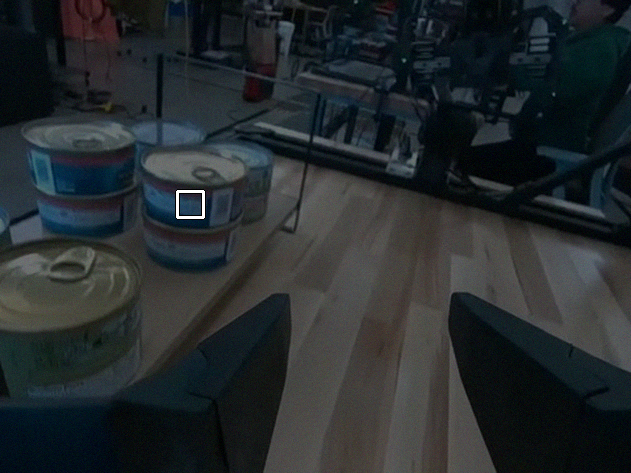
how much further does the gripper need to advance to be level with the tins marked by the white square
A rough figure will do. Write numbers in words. twenty-three centimetres
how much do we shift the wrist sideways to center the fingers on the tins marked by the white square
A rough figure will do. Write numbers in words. left thirteen centimetres
